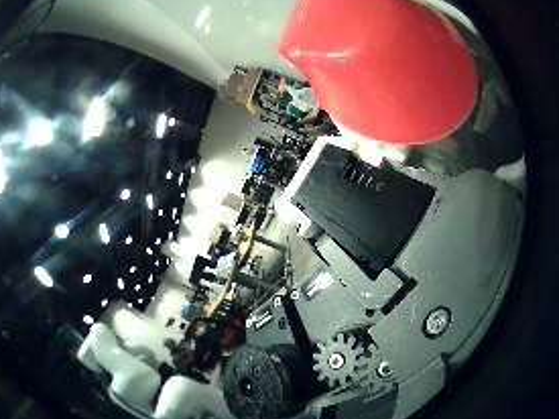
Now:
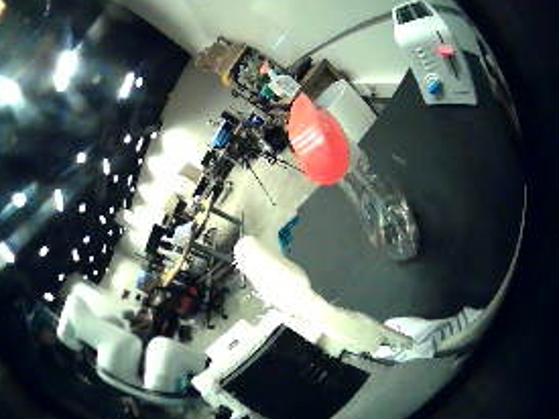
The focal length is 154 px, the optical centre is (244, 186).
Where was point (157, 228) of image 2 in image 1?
[200, 259]
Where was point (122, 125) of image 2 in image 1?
[163, 162]
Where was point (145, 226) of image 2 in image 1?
[191, 257]
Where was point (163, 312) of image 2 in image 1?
[206, 342]
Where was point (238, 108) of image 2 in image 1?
[271, 133]
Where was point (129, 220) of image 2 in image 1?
[175, 251]
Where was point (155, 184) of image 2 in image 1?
[199, 215]
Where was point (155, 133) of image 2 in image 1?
[194, 167]
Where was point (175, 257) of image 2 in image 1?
[218, 288]
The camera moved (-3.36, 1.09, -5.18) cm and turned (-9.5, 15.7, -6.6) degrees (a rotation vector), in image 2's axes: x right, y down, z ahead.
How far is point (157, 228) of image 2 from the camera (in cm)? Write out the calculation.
Same point in image 1: (200, 259)
Lens distortion: too large to triangulate
Depth by eye ≈ 185.6 cm
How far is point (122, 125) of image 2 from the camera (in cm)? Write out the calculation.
Same point in image 1: (163, 162)
Lens distortion: too large to triangulate
Depth by eye ≈ 381.4 cm
